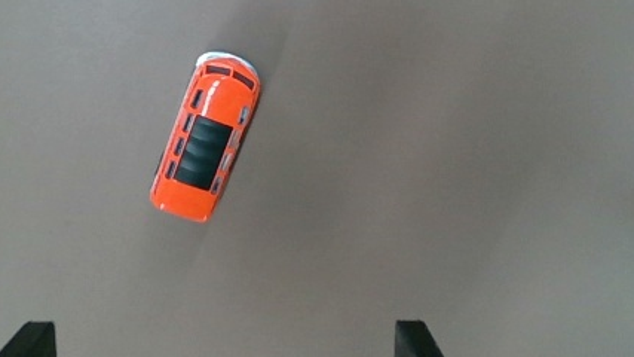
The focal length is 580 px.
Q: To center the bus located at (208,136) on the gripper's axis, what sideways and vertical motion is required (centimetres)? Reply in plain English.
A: Aligning the claw with the bus located at (208,136) in the end effector's frame takes 2.8 centimetres to the left and 2.5 centimetres up.
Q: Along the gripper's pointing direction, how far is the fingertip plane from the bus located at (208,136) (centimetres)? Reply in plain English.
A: Projected onto the approach axis, the distance from the fingertips to the bus located at (208,136) comes to 24.3 centimetres.
